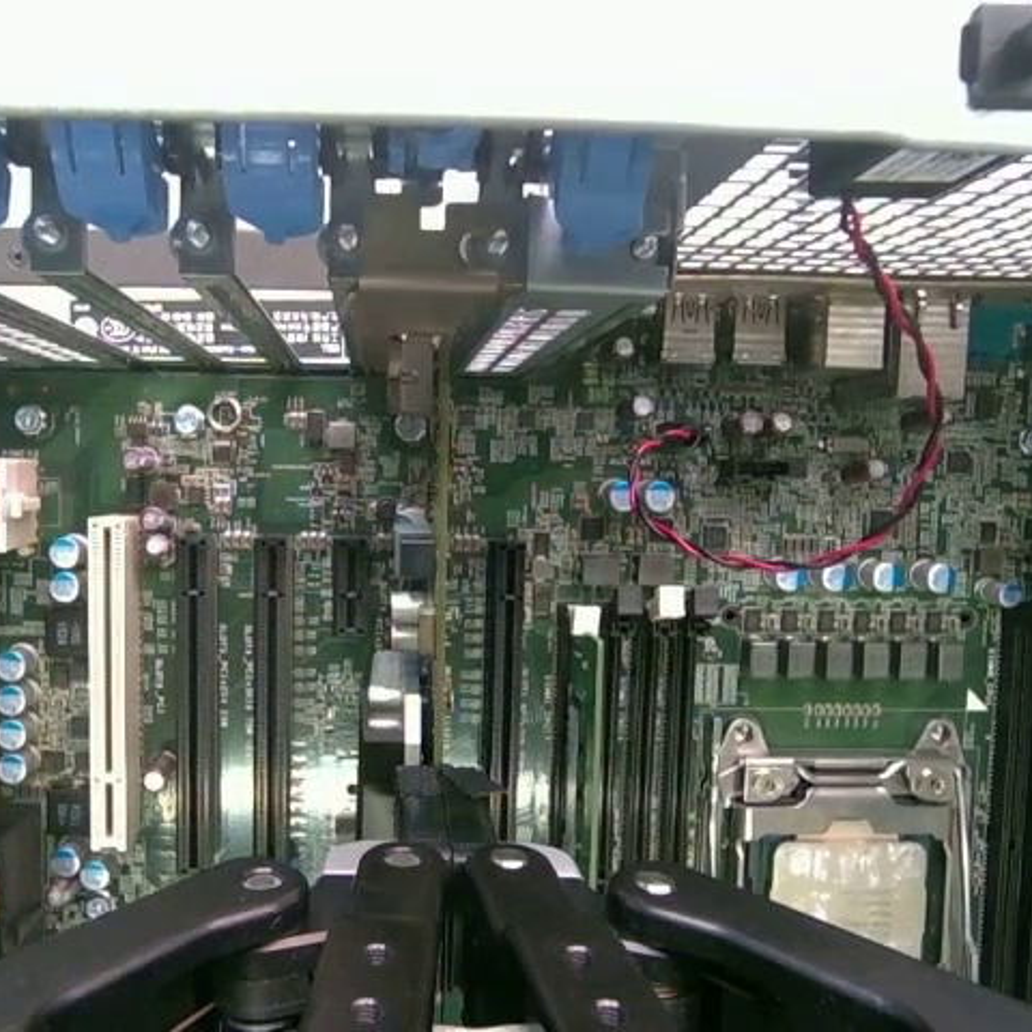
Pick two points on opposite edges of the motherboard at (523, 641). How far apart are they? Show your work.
True span ≈ 27.3 cm
Edges: (3, 641), (1002, 641)
Span in pixels = 1002 - 3 = 999 px
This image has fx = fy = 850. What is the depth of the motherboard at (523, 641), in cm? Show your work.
Distance from the camera = focal length · true span / span in pixels = 850 · 27.3 / 999 = 23.2 cm
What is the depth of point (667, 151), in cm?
11.2
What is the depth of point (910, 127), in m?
0.076
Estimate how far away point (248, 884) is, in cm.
9.9
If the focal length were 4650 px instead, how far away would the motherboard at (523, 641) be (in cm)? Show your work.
Distance from the camera = focal length · true span / span in pixels = 4650 · 27.3 / 999 = 127.1 cm
